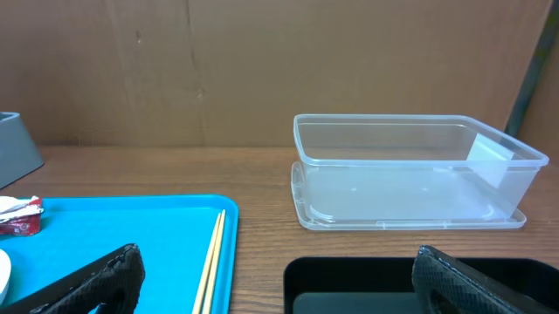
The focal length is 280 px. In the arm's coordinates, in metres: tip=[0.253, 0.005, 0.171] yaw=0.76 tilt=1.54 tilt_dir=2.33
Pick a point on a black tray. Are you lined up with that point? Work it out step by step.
Black tray: at (333, 284)
Where the gripper would land if lowered straight down: below the picture
Gap right in the picture ≈ 0.058 m
Gap up in the picture ≈ 0.130 m
Picture right, in the arm's axes = (cos(yaw), sin(yaw)) = (cos(0.76), sin(0.76)) = (0.725, 0.689)
Picture up, in the arm's axes = (-sin(yaw), cos(yaw)) = (-0.689, 0.725)
Move = gap right × picture right + gap up × picture up = 0.058 × (0.725, 0.689) + 0.130 × (-0.689, 0.725) = (-0.048, 0.134) m
New position = tip + move = (0.253, 0.005) + (-0.048, 0.134) = (0.205, 0.139) m
Length of the move = √((-0.048)² + 0.134²) = 0.142 m
Lined up (within 0.02 m)? 0.142 ≥ 0.02, so no
